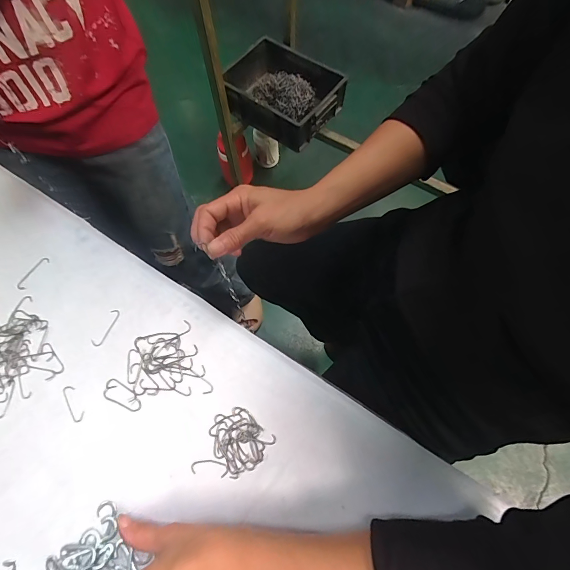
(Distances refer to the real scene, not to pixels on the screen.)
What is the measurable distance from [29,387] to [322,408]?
0.315m

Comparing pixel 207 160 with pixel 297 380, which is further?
pixel 207 160

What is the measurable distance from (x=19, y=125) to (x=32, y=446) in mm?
440

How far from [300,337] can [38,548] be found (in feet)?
3.012

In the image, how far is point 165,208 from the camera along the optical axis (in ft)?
2.209

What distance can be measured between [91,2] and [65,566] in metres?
0.655

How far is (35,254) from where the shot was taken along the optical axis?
411 millimetres

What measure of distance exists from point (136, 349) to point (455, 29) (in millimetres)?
2214

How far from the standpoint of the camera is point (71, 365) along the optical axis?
36.0 centimetres

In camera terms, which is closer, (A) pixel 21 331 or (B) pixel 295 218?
(B) pixel 295 218

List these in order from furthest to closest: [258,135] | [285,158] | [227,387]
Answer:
1. [285,158]
2. [258,135]
3. [227,387]

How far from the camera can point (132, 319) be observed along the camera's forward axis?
0.380 metres

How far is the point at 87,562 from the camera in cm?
28.8

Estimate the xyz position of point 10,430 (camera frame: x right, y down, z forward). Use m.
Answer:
(-0.286, 0.152, 0.335)

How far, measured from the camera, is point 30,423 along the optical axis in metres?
0.338

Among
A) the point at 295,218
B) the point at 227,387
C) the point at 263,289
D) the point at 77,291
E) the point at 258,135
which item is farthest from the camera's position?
the point at 258,135

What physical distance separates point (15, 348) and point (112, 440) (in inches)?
6.24

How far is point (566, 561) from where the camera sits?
0.638 feet

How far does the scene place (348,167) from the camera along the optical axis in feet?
1.081

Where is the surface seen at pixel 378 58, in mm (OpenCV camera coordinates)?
(470, -1149, 1714)

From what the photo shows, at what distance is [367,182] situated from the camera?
0.332m

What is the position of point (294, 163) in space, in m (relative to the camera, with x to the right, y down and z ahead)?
(0.038, -0.533, 1.465)

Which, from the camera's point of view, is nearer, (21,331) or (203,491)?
(203,491)
